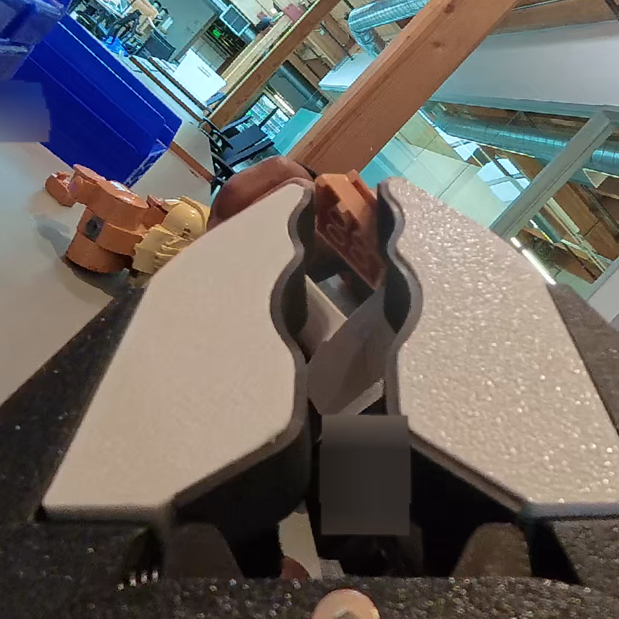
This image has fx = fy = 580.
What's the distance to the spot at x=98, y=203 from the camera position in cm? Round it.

About 39 cm

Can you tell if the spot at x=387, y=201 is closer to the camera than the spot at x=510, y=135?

Yes

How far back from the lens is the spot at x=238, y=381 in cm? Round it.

About 8 cm

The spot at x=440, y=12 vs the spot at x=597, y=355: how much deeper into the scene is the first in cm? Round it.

About 154 cm

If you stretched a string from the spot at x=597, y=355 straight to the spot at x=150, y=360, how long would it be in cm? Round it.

About 6 cm

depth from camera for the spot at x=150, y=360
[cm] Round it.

About 8 cm

